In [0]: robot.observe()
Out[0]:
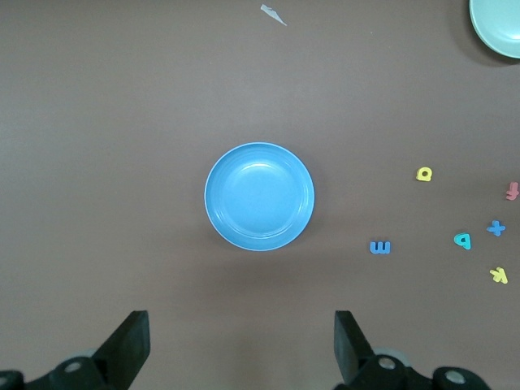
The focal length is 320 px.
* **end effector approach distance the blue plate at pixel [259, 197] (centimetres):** 42.5
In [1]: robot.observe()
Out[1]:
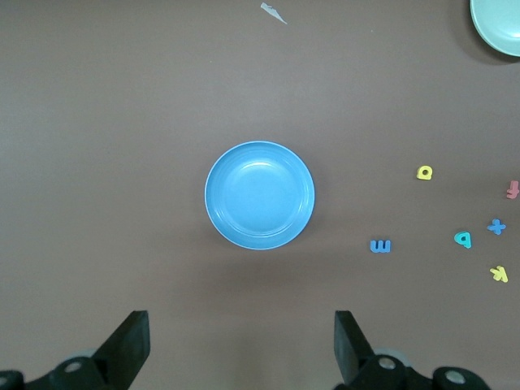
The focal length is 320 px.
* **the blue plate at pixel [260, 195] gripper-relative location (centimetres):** 0.6 right, 3.1 up, 42.5 forward
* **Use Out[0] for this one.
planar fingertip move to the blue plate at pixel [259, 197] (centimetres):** 0.4 right, 2.8 up
